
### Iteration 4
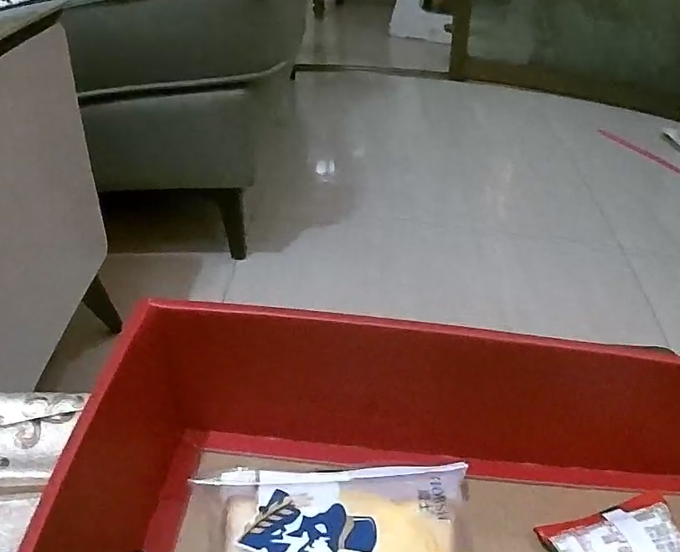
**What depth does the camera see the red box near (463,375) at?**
22.4 cm


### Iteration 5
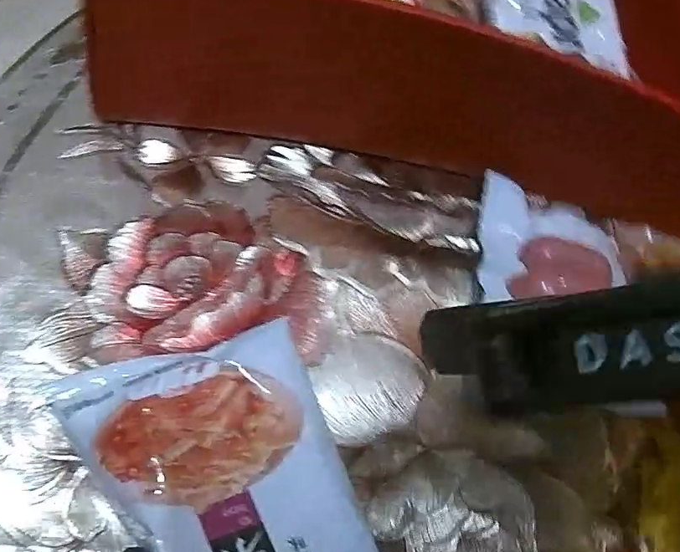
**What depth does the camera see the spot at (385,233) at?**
22.2 cm

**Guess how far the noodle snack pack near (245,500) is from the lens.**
14.1 cm


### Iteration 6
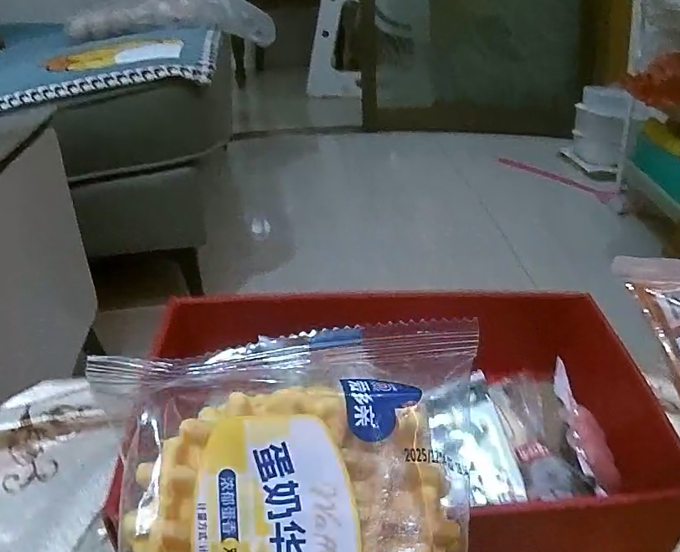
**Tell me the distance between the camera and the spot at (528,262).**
116.9 cm

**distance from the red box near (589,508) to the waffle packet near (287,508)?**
18.2 cm


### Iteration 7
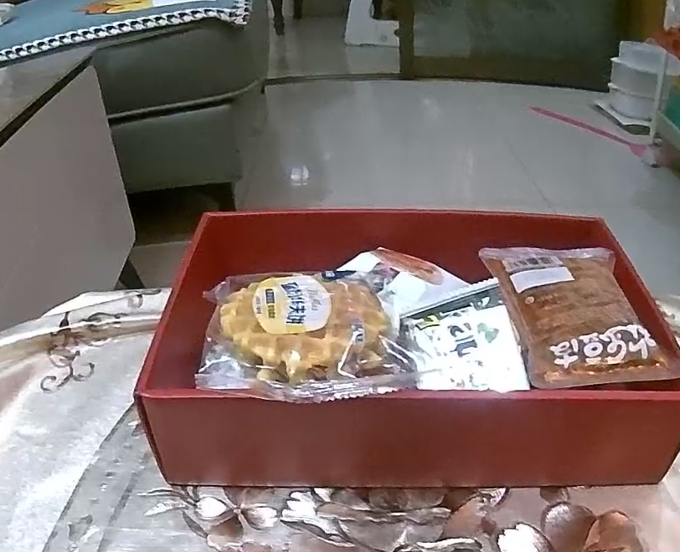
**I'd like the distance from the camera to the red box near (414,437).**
29.1 cm

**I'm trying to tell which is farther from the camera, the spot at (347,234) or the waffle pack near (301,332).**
The spot at (347,234)

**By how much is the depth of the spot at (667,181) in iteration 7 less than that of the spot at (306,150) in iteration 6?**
43.7 cm

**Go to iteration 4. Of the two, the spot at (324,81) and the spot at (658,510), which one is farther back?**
The spot at (324,81)

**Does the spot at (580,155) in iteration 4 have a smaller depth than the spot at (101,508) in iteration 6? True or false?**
False

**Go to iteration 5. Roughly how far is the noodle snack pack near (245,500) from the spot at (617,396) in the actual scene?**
9.0 cm

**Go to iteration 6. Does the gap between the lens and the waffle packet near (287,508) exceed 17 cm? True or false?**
False

